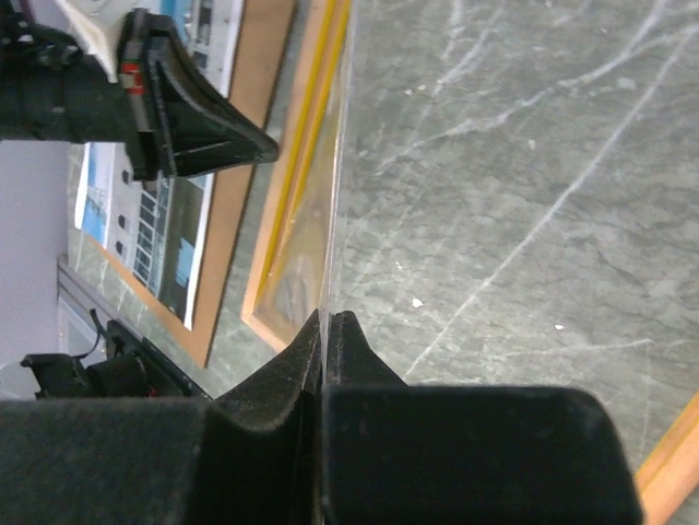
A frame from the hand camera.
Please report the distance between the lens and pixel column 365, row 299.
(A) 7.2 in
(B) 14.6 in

B

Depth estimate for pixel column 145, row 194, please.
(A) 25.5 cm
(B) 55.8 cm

B

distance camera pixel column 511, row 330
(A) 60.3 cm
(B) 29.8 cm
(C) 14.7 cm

B

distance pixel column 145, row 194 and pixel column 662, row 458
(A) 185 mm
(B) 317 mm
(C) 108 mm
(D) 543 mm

D

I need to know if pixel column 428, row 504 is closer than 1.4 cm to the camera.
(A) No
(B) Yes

A

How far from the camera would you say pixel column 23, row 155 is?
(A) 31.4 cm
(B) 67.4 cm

B

